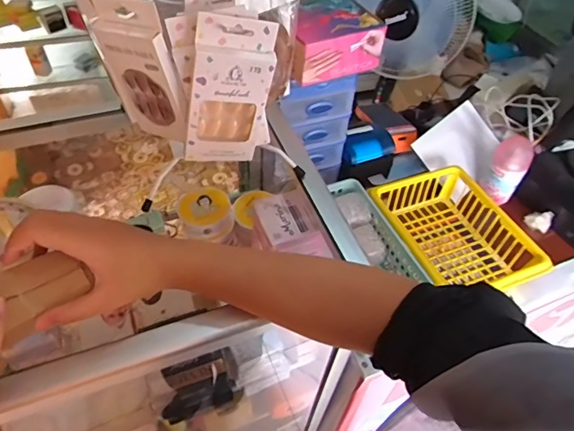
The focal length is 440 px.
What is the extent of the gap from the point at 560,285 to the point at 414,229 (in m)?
0.26

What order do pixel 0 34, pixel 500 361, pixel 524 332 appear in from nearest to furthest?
pixel 500 361 → pixel 524 332 → pixel 0 34

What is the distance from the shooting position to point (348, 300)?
40.1 cm

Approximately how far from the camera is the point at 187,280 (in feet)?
1.35

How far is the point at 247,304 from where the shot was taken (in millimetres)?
413

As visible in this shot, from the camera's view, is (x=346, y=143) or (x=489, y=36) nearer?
(x=346, y=143)

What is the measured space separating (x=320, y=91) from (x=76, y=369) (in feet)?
1.68

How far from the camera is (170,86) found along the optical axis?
0.39 metres

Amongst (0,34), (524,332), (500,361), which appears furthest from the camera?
(0,34)

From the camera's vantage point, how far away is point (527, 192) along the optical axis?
0.84 metres

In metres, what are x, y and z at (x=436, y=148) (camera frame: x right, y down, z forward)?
(0.293, -0.132, 0.866)

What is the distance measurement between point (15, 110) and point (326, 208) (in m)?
1.91

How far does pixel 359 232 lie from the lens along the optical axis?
29.35 inches

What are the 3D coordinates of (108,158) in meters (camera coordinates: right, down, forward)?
(-0.782, -0.251, 1.935)

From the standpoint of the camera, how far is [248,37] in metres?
0.37

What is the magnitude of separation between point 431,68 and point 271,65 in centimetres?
203.4

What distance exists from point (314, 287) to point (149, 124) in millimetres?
234

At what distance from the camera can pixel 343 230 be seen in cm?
50.6

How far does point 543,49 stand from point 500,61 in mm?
204

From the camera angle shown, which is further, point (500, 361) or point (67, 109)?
point (67, 109)

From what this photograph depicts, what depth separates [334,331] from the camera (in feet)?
1.34

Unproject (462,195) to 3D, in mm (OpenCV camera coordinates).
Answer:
(333, -39, 836)

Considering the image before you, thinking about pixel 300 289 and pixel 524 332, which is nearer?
pixel 524 332
